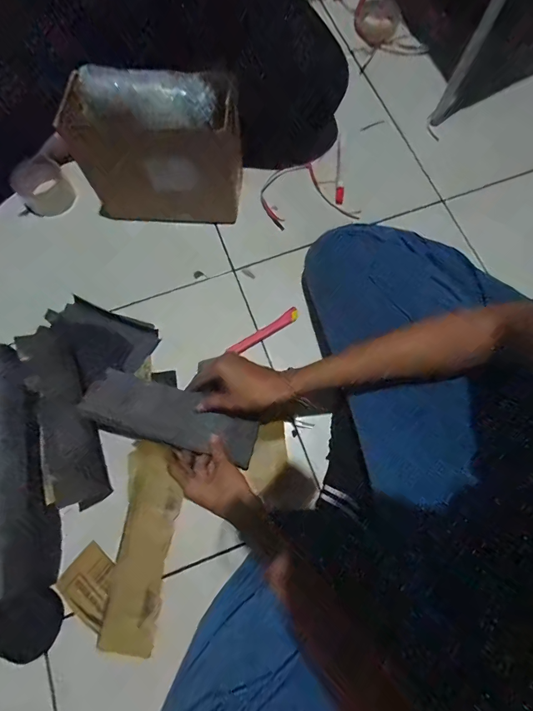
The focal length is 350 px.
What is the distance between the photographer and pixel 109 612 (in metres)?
0.449

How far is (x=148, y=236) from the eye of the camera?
796 millimetres

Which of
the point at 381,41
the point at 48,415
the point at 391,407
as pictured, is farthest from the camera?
the point at 381,41

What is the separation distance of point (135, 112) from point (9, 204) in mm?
385

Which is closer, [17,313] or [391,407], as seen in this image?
[391,407]

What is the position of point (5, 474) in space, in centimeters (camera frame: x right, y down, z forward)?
(-32.8, 15.0, 44.1)

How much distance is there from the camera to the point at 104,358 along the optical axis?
1.741ft

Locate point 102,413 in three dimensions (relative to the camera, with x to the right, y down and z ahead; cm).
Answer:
(-20.2, 7.2, 43.3)

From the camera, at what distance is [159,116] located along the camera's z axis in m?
0.474

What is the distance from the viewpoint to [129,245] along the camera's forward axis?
0.798 metres

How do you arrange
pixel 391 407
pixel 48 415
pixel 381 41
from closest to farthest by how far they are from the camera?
pixel 391 407, pixel 48 415, pixel 381 41

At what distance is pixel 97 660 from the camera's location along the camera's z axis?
43.5 cm

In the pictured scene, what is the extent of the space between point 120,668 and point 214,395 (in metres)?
0.359

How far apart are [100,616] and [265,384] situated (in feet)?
1.192

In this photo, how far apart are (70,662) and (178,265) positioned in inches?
27.61

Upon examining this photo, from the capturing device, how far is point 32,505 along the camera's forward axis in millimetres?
454

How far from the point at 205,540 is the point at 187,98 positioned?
0.594 meters

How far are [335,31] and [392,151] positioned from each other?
0.942 feet

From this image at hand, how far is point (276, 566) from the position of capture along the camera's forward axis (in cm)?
36.7

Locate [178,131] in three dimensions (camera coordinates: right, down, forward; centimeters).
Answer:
(-12.2, -31.0, 48.7)

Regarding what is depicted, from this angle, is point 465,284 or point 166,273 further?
point 166,273

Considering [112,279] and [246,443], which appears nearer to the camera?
[246,443]

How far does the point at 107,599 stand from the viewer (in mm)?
451
